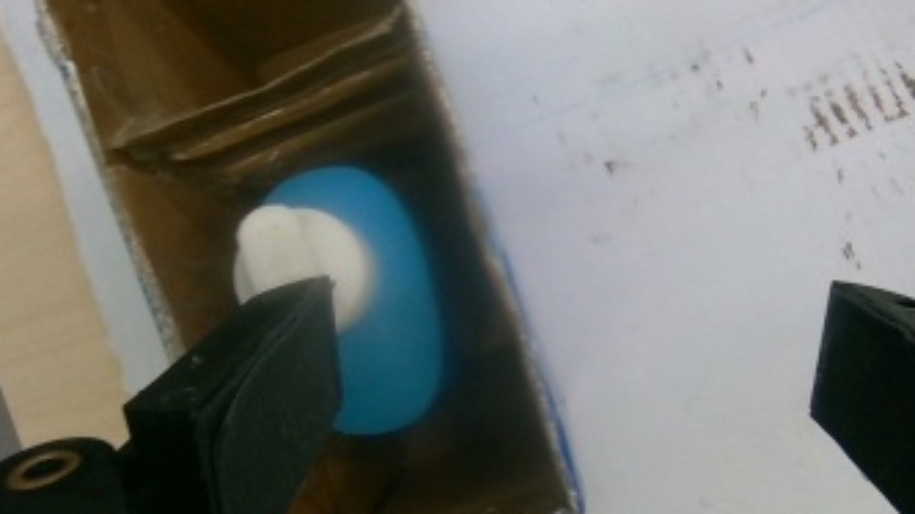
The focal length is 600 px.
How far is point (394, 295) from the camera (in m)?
0.167
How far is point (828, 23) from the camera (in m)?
0.344
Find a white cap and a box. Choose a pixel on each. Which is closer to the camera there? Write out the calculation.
White cap: at (300, 246), depth: about 14.0 cm
Box: at (234, 45), depth: about 31.2 cm
Compare the depths: 14.0 < 31.2
Closer: white cap
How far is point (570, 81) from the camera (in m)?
0.344
